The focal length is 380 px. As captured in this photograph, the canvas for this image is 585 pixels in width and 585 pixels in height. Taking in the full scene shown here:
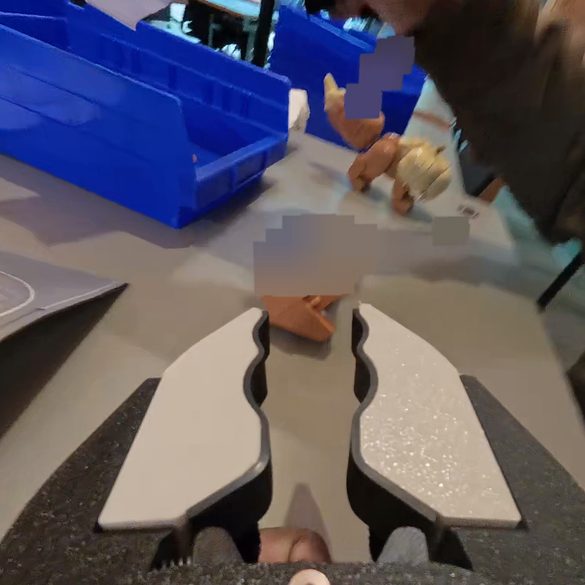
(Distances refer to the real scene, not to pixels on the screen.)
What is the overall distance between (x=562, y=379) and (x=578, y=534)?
1.036ft

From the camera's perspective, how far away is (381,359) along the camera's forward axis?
9.7 cm

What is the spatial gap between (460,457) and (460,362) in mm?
244

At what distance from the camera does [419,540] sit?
0.053 metres

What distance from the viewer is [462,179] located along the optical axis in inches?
43.17

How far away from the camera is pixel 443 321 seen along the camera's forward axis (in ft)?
1.078

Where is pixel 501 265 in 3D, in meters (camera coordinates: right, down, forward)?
(0.265, -0.029, 0.465)

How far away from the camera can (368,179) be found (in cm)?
53.8

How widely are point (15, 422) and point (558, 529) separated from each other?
20.5 cm

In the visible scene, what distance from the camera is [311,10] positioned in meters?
0.293

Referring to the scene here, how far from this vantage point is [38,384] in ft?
0.620

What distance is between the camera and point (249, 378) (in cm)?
9.3

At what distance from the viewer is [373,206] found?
508 mm

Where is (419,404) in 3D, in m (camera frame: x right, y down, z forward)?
(0.029, 0.026, 0.081)

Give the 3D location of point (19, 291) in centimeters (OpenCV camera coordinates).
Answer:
(-13.5, 0.2, 19.7)
